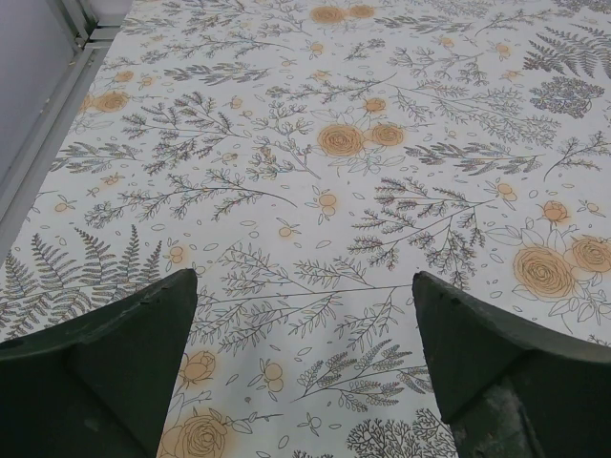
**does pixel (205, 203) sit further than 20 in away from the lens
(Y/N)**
N.

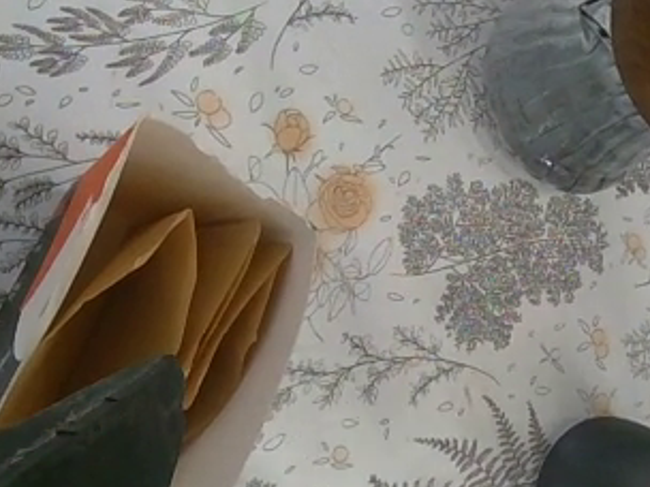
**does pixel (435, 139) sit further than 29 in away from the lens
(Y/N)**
N.

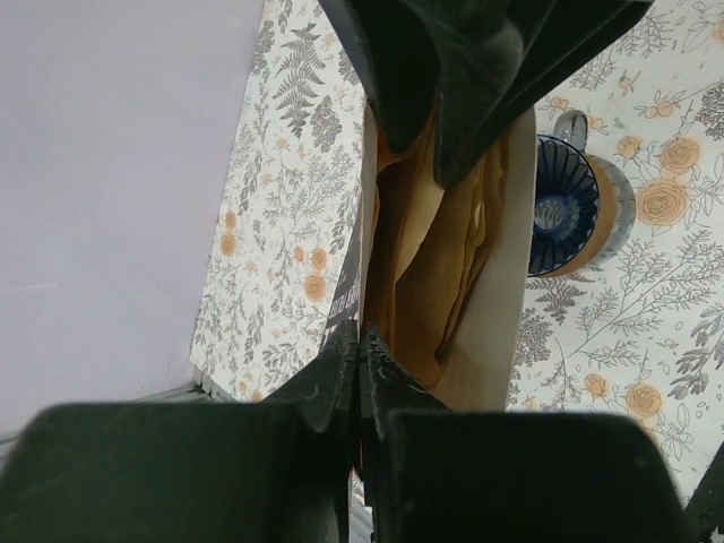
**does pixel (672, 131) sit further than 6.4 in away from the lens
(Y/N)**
Y.

